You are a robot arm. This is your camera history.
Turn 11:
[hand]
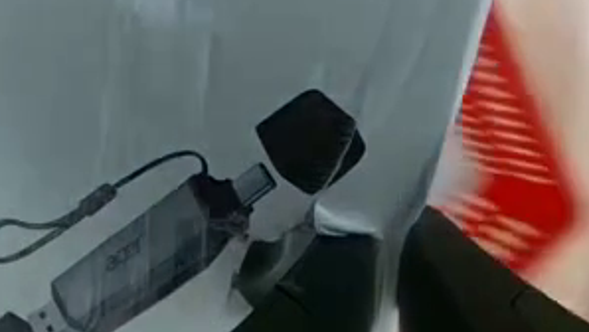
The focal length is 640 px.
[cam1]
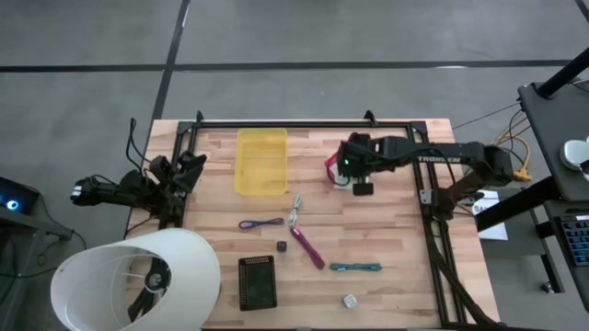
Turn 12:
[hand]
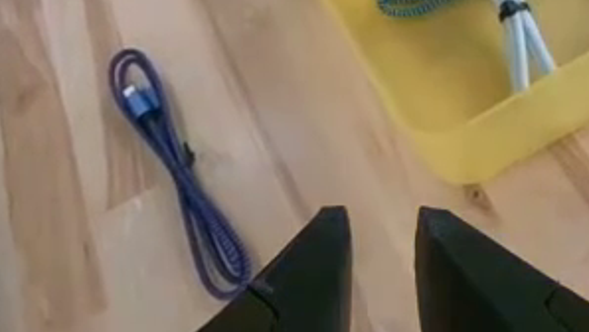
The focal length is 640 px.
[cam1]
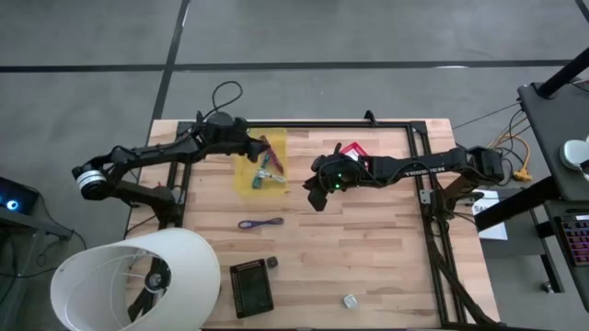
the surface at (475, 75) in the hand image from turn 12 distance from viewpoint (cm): 29.0
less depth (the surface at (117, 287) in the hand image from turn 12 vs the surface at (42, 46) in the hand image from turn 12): surface at (117, 287) in the hand image from turn 12
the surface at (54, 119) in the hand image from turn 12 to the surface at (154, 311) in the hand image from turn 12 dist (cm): 13.6
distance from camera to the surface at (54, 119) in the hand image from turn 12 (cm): 36.7
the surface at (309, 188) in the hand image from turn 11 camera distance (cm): 10.0
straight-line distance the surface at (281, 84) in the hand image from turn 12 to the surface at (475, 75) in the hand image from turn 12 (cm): 9.6
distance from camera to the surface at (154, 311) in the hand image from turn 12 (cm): 29.5
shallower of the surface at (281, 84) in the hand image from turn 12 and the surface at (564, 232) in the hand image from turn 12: surface at (564, 232) in the hand image from turn 12
